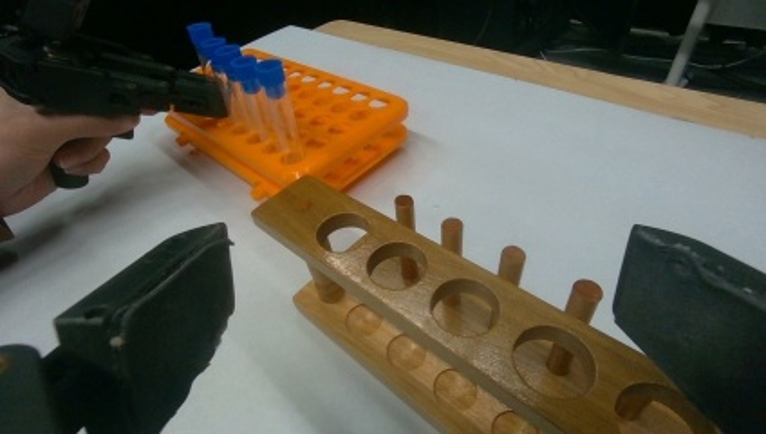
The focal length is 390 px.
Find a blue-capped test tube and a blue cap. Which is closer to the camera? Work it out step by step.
Blue-capped test tube: pixel (282, 123), depth: about 25.1 cm
Blue cap: pixel (271, 76), depth: about 22.6 cm
Comparison: 22.6 < 25.1
Answer: blue cap
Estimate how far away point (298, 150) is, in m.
0.266
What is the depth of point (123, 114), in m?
0.267
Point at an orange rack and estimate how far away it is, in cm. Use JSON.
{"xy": [349, 114], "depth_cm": 30.9}
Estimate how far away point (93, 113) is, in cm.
26.0
